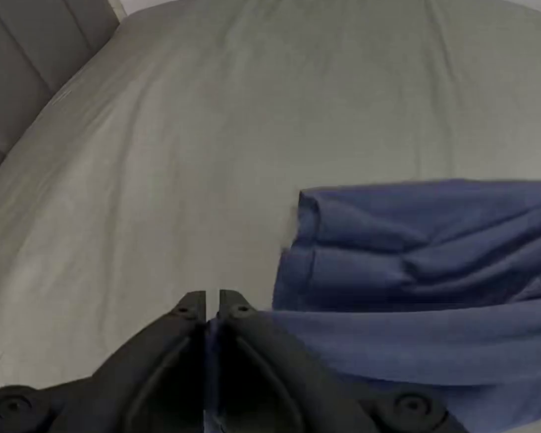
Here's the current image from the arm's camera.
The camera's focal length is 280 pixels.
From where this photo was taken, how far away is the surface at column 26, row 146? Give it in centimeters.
30.3 cm.
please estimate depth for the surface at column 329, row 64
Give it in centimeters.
28.9 cm.
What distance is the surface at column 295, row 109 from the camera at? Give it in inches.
10.1 in.
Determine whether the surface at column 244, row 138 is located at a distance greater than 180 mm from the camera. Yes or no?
Yes.
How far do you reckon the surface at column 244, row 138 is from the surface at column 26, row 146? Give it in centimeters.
34.7 cm.
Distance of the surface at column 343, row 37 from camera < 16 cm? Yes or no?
No.
